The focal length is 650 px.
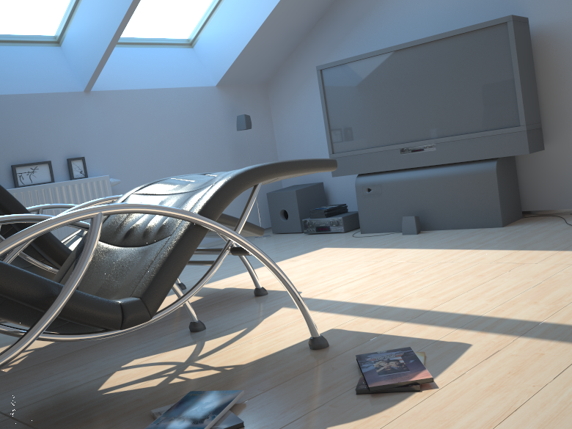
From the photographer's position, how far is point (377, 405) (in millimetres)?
1839

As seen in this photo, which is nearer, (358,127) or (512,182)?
(512,182)

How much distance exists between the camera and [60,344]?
3.14 m

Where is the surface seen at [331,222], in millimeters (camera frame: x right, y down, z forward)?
(394, 70, 5693)

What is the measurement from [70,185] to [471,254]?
3.05 metres

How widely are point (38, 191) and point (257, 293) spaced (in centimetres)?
222

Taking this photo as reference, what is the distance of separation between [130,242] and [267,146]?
173 inches

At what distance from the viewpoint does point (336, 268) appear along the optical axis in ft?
13.2

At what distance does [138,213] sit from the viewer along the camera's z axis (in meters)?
1.94

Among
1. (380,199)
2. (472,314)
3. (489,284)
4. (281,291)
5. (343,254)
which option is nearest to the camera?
(472,314)

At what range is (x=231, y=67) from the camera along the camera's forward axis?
6.06 meters

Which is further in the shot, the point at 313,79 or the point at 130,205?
the point at 313,79

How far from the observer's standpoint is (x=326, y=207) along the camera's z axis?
229 inches

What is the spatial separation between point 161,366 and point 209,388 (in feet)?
1.32

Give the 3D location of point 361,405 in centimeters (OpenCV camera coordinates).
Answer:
(21, 54, 185)

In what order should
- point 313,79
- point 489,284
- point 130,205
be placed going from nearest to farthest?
point 130,205 → point 489,284 → point 313,79

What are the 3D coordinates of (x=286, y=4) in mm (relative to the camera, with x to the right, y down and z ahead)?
(3, -1811, 5561)

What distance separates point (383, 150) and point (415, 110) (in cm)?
42

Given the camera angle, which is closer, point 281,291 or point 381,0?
point 281,291

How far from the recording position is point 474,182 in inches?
186

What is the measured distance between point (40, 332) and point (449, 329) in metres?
1.45

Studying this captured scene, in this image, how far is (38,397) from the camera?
2367 millimetres

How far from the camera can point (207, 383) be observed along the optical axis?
7.37 ft
